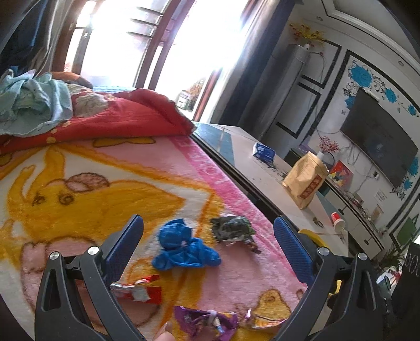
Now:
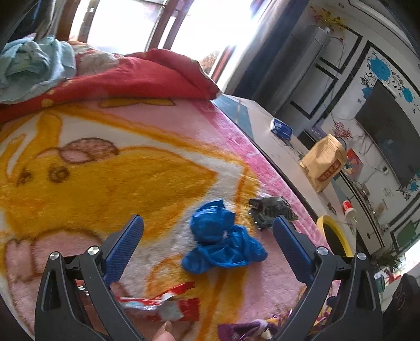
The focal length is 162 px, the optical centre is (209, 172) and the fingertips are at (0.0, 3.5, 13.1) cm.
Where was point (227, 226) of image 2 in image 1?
[186, 237]
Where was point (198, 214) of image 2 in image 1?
[162, 228]
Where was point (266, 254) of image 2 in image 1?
[219, 260]
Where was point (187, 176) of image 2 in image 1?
[160, 202]
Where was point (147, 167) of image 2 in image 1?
[130, 195]
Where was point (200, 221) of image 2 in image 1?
[163, 233]
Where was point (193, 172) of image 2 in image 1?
[165, 199]
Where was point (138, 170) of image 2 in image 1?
[123, 198]
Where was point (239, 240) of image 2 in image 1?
[194, 247]
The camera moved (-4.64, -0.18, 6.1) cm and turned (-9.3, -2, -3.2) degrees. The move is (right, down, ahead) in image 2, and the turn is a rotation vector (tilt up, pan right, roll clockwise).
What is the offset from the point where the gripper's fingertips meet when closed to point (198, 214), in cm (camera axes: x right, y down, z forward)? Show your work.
In image 1: (162, 228)
Lens distortion: too large to triangulate
Estimated depth ≈ 14.5 cm
Right of the camera = (x - centre x) · depth / focal length = (198 - 209) · 14.5 / 162 = -1.0 cm
Down from the camera = (y - centre y) · depth / focal length = (214 - 172) · 14.5 / 162 = 3.8 cm
Offset = (right, down, depth) - fingertips = (-1.0, 3.8, 14.5) - (0.0, 3.5, 13.1) = (-1.0, 0.3, 1.4) cm
Would closing now pinch that exact spot? maybe
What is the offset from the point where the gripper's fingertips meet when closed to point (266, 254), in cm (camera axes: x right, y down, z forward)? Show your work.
In image 1: (219, 260)
Lens distortion: too large to triangulate
Estimated depth ≈ 15.3 cm
Right of the camera ≈ 6.2 cm
Down from the camera ≈ 9.0 cm
Offset = (right, down, depth) - fingertips = (6.2, 9.0, 15.3) - (0.0, 3.5, 13.1) = (6.2, 5.5, 2.2) cm
Would closing now pinch that exact spot? no
